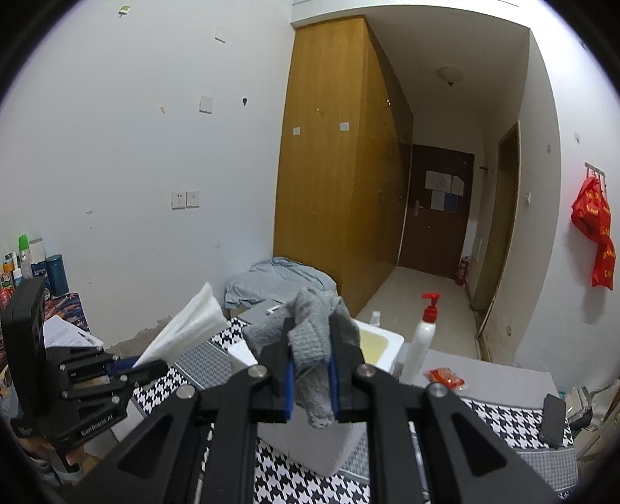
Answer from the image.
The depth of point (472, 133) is 2.7 metres.
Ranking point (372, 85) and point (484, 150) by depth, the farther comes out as point (484, 150).
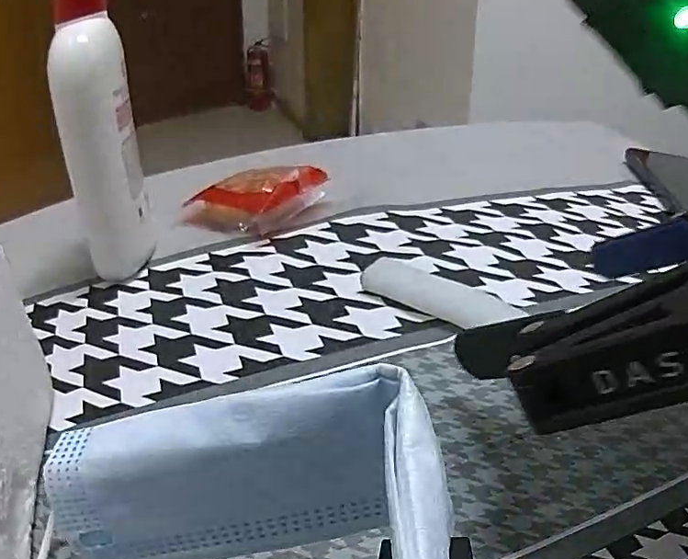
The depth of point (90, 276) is 0.3 metres.
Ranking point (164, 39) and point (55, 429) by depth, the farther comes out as point (164, 39).
